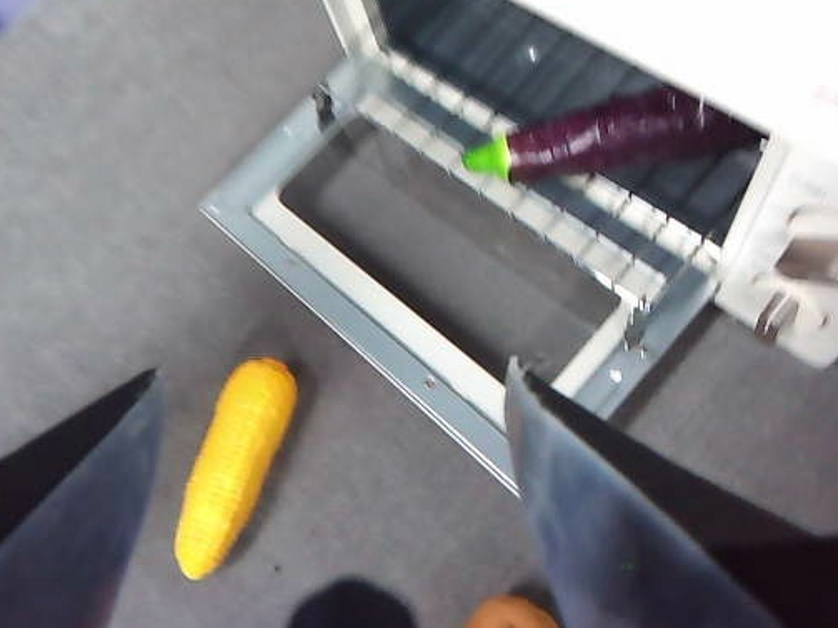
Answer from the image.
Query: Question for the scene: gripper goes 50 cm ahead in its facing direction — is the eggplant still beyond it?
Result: No
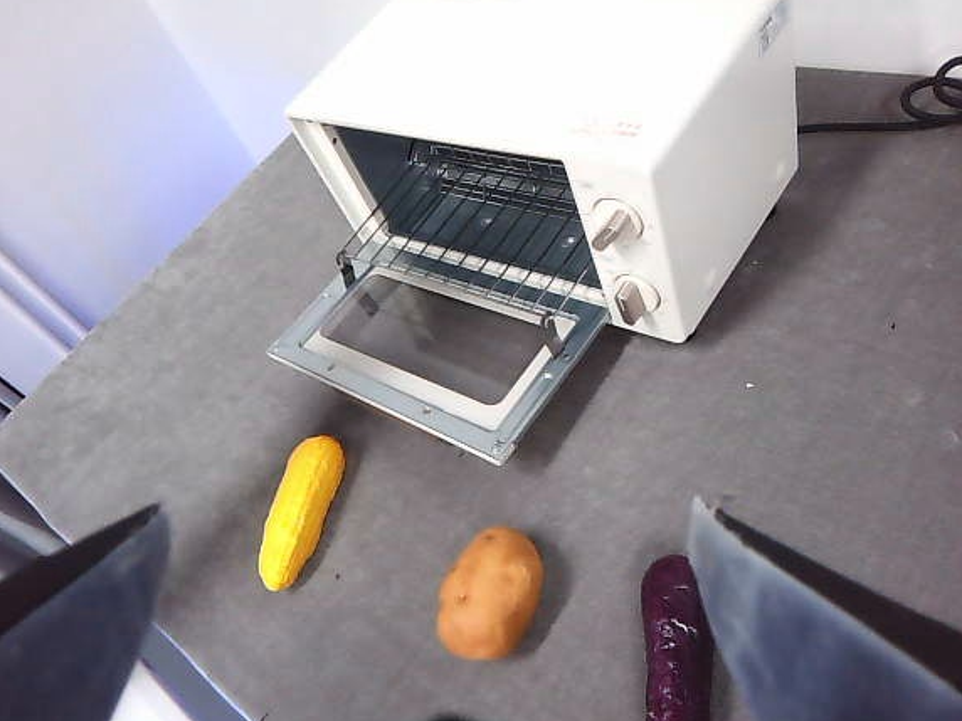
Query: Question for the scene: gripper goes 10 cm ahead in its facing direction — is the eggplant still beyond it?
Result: Yes
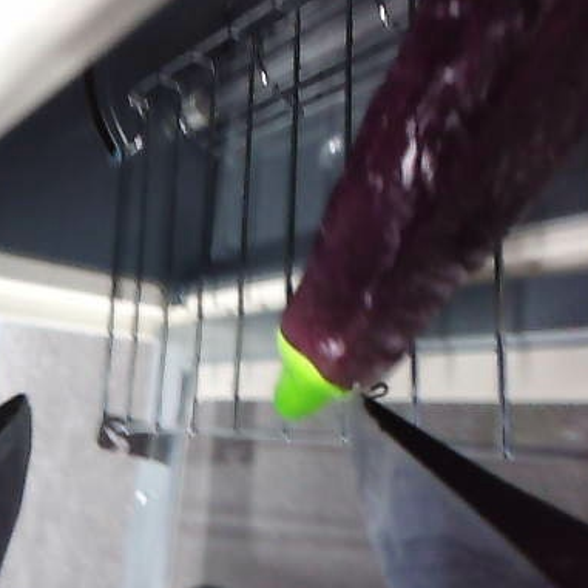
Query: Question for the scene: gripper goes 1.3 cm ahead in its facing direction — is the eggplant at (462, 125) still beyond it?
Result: Yes
